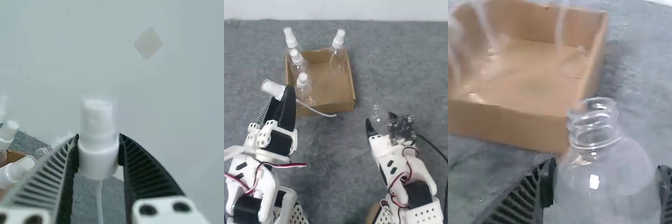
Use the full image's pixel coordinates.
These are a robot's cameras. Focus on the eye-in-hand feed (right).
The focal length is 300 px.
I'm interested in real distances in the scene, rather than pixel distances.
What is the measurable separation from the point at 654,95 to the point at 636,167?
0.649 feet

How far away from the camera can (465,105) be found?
0.24 m

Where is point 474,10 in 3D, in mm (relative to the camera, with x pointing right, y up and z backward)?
(-76, 92, -290)

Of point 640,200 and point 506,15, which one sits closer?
point 640,200

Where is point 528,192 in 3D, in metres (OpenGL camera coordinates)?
(-0.011, -0.028, -0.110)

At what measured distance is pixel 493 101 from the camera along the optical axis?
304 mm

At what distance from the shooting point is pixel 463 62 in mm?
315

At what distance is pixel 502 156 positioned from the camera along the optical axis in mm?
266

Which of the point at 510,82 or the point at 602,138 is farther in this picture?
the point at 510,82

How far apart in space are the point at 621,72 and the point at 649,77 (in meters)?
0.03

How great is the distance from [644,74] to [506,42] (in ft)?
0.54

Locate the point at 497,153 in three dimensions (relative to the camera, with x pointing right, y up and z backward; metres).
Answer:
(-0.052, -0.035, -0.268)

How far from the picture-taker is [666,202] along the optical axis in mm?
98

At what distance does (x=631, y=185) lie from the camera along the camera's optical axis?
0.12m

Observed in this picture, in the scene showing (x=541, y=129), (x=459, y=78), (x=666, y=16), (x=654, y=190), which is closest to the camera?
(x=654, y=190)

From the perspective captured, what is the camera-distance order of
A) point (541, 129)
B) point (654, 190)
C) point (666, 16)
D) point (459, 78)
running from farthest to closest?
point (666, 16), point (459, 78), point (541, 129), point (654, 190)

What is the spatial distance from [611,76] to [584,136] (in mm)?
209

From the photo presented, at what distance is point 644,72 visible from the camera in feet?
1.07

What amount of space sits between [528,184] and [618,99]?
0.20 metres

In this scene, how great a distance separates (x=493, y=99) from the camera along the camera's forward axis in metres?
0.31

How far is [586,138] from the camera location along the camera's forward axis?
0.12m

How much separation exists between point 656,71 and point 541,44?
5.44 inches

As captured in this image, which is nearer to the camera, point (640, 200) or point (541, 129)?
point (640, 200)
